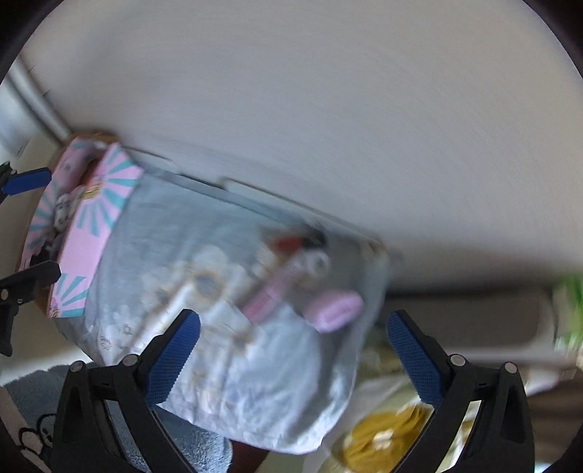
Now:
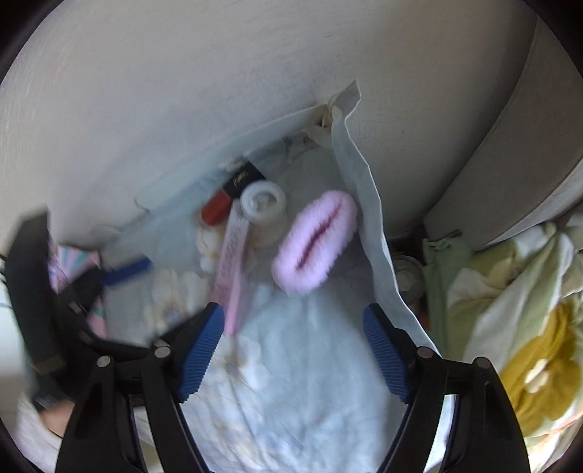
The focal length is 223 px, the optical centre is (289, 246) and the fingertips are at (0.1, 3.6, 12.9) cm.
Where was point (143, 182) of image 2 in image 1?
[241, 177]
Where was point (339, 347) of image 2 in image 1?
[308, 358]
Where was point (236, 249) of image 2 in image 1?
[290, 281]
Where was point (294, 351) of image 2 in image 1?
[285, 349]
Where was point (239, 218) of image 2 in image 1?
[301, 265]
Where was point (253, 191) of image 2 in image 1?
[318, 257]
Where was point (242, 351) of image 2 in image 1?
[254, 335]
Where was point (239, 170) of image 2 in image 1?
[316, 234]
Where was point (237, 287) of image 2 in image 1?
[275, 300]
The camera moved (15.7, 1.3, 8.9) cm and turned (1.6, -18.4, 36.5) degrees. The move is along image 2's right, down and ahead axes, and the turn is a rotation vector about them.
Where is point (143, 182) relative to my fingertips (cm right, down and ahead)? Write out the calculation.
In image 1: (241, 177)
Lens distortion: too large to triangulate
Estimated depth ≈ 19.9 cm
Right of the camera ≈ -16.1 cm
Down from the camera ≈ -7.0 cm
Offset = (right, down, depth) - fingertips = (-16.1, -7.0, 19.9) - (0.1, 3.6, 12.9) = (-16.2, -10.6, 7.0) cm
Between the fingers? no
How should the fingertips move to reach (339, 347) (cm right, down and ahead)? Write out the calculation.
In image 1: (308, 358)
Lens distortion: too large to triangulate
Estimated depth ≈ 15.1 cm
Right of the camera ≈ 3.8 cm
Down from the camera ≈ 7.5 cm
Offset = (right, down, depth) - fingertips = (3.8, 7.5, 15.1) - (0.1, 3.6, 12.9) = (3.7, 3.9, 2.2) cm
Between the fingers? no
